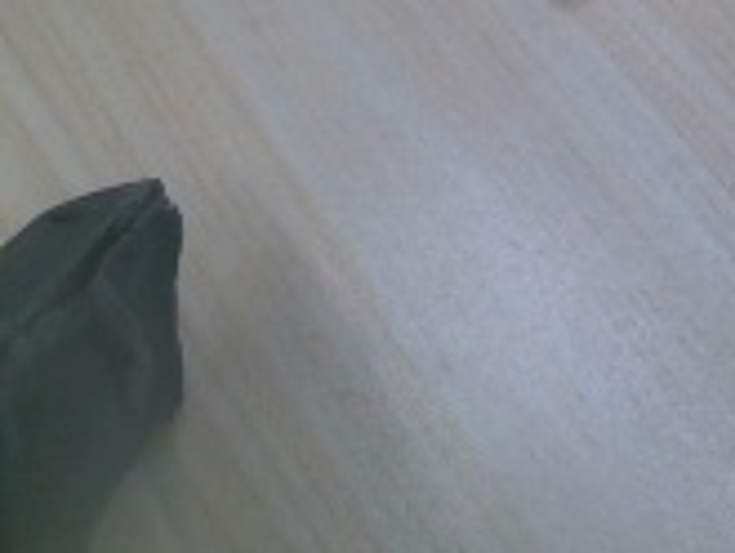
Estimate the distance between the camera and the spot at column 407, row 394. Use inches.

roughly 4.0 in

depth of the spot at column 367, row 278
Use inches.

roughly 4.3 in

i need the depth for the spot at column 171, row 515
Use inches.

roughly 4.0 in

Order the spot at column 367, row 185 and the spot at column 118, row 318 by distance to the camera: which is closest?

the spot at column 118, row 318

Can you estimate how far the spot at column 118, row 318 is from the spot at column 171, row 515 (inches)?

roughly 1.1 in

